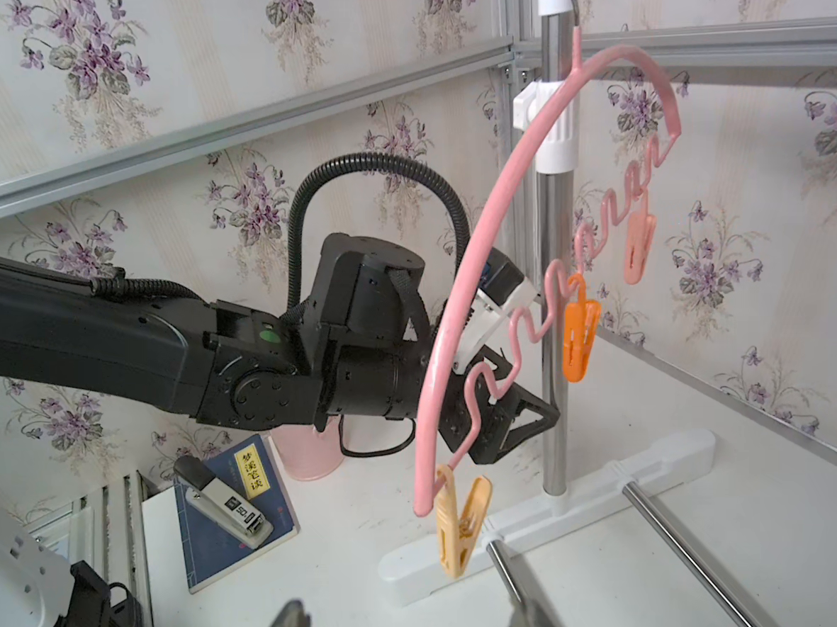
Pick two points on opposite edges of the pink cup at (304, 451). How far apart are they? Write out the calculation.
Actual span: about 8.0 cm
Opposite edges: (278, 456), (339, 445)
Span in the image = sqrt((339 - 278)^2 + (456 - 445)^2) = 62 px
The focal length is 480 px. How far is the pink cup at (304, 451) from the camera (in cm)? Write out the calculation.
Distance from the camera = focal length * actual span / span in the image = 480 * 8.0 / 62 = 61.9 cm
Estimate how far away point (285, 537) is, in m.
0.570
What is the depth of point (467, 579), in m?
0.497
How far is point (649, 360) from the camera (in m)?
0.710
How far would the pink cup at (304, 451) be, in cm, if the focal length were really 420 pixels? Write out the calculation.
Distance from the camera = focal length * actual span / span in the image = 420 * 8.0 / 62 = 54.2 cm
